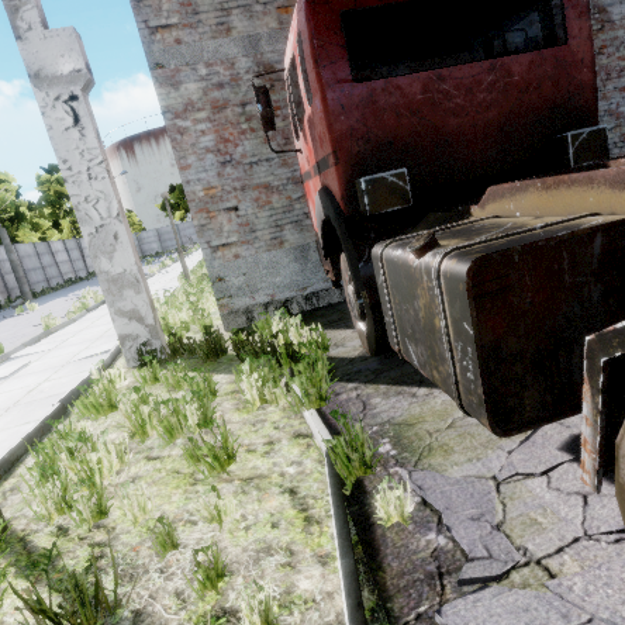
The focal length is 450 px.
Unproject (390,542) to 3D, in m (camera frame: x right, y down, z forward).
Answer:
(0.43, 1.22, 2.41)

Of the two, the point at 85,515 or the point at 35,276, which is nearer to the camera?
the point at 85,515

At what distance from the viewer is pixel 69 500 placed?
353cm

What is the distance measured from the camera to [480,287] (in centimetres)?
179

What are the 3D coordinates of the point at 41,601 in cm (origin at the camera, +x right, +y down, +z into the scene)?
(-128, 137, 227)

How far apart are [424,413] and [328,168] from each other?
2.46m

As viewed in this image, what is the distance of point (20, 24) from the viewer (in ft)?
20.5

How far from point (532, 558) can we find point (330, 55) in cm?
401

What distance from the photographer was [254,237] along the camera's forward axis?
797 centimetres

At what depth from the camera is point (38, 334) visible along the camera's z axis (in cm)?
1357

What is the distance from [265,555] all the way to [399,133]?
3.60 m

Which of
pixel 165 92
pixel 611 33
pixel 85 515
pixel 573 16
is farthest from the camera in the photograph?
pixel 611 33

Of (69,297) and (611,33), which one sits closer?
(611,33)

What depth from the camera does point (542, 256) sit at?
1.80 metres

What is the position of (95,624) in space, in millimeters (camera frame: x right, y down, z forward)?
(-1094, 1583, 2408)

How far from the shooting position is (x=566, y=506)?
7.56 feet

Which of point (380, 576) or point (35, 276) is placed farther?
point (35, 276)

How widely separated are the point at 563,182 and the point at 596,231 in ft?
1.95

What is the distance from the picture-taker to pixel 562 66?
13.9 feet

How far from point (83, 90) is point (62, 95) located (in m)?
0.28

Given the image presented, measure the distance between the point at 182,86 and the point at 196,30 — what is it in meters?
0.90

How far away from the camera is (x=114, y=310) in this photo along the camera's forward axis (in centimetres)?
715

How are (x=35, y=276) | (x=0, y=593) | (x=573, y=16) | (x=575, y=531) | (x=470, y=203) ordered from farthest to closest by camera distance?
(x=35, y=276) → (x=573, y=16) → (x=470, y=203) → (x=0, y=593) → (x=575, y=531)
